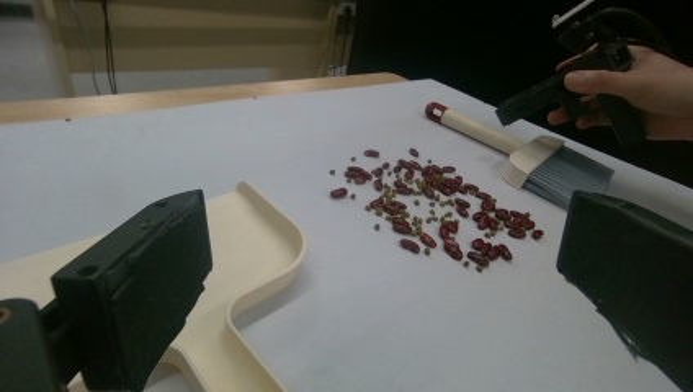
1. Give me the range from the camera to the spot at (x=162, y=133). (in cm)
About 34.7 centimetres.
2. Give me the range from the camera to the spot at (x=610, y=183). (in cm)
About 44.5 centimetres.
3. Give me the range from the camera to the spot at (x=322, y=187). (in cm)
About 32.0 centimetres.
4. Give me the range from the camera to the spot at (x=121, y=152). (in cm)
About 30.7 centimetres.
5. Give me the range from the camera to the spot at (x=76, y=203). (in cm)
About 24.6 centimetres.
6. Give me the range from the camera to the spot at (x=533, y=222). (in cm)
About 32.6 centimetres.
